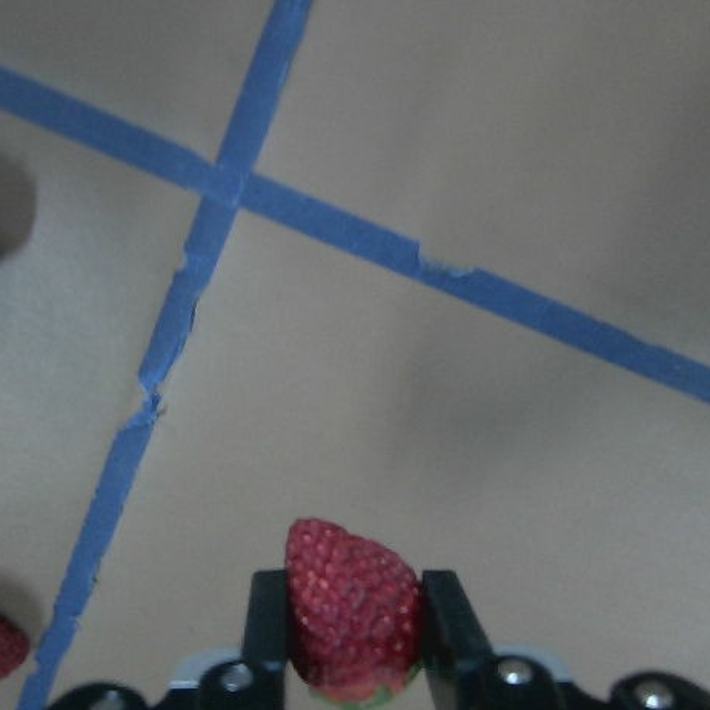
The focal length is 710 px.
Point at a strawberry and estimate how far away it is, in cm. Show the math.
Location: (354, 593)
Endpoints: (292, 613), (418, 613)
Size in the image = 418 - 292 = 126 px
Physical size ≈ 2.4 cm
Distance = focal length × physical size / size in the image = 710 × 2.4 / 126 = 13.5 cm
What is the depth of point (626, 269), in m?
0.194
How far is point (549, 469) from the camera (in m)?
0.215
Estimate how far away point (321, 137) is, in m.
0.182
